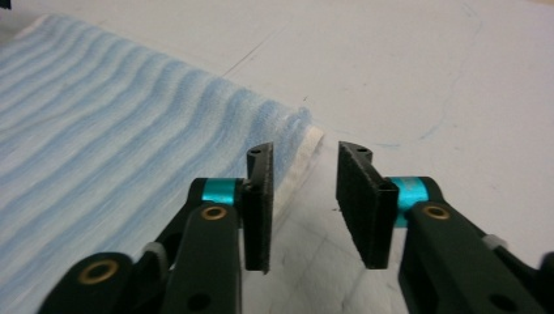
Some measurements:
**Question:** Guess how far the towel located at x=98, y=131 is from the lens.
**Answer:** Roughly 17.1 centimetres from the viewpoint.

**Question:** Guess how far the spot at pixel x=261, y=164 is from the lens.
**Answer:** Roughly 8.4 centimetres from the viewpoint.

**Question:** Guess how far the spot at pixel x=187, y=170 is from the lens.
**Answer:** Roughly 15.1 centimetres from the viewpoint.

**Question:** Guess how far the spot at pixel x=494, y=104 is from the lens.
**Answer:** Roughly 16.7 centimetres from the viewpoint.

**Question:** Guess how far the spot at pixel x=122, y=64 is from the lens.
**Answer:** Roughly 20.9 centimetres from the viewpoint.

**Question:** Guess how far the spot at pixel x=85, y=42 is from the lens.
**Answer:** Roughly 23.0 centimetres from the viewpoint.

